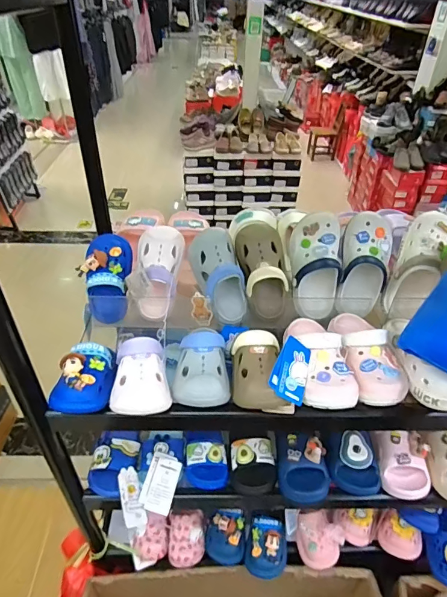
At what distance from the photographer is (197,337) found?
623 millimetres

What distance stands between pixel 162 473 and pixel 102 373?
0.900 feet

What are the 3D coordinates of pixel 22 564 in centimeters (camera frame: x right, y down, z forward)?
(-74.2, 97.9, 148.7)

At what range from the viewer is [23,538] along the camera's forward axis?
156.2cm

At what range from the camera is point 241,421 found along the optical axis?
0.83 metres

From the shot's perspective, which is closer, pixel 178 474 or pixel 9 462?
pixel 178 474

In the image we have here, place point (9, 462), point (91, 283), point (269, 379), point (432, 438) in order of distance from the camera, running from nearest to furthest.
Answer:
point (269, 379)
point (91, 283)
point (432, 438)
point (9, 462)

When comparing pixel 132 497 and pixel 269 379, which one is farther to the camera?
pixel 132 497

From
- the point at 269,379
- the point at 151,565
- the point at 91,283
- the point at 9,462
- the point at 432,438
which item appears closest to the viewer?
the point at 269,379

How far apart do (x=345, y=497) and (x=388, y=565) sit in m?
0.26

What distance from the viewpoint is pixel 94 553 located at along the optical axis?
89.0 centimetres

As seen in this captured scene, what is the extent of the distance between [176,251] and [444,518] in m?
0.81

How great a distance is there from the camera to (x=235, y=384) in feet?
1.94

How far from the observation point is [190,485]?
75.5 cm

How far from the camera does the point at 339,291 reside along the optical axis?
73.9cm

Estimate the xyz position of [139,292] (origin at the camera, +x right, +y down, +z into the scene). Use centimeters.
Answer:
(-14.5, -1.1, 69.5)

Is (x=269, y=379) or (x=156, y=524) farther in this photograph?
(x=156, y=524)

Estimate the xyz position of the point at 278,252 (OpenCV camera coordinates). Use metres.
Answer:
(0.099, -0.083, 0.728)

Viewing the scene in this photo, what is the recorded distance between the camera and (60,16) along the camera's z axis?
2.137 ft

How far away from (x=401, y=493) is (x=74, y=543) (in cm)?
76.3

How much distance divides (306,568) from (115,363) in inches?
25.23

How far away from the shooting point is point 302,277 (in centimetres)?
72.8

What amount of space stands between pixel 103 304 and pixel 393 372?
1.638ft
